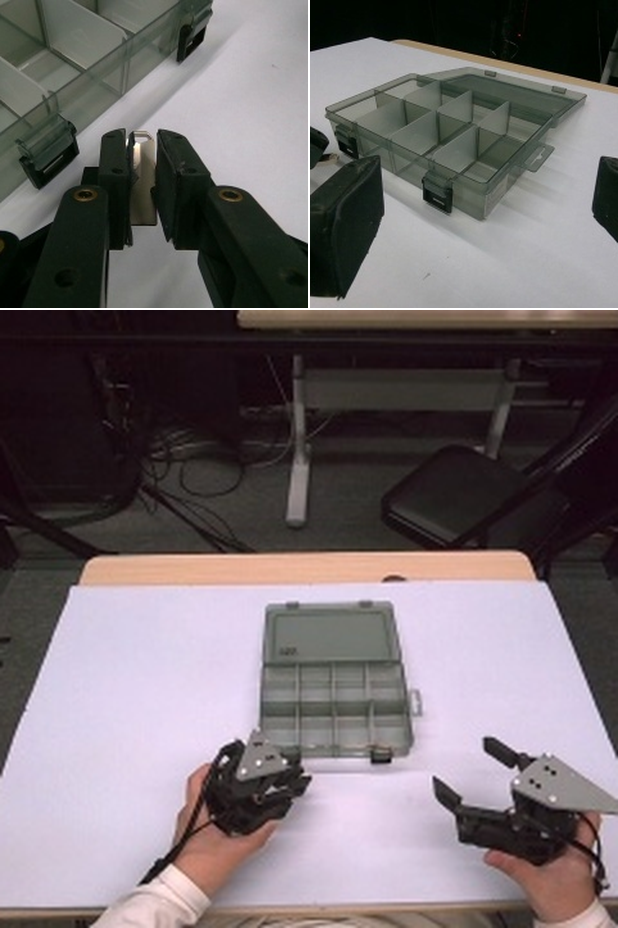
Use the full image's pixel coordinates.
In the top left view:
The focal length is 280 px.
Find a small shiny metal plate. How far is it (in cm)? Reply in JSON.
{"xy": [143, 184], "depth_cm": 9.5}
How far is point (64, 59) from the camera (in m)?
0.18
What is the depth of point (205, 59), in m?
0.19
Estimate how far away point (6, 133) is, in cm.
9.9
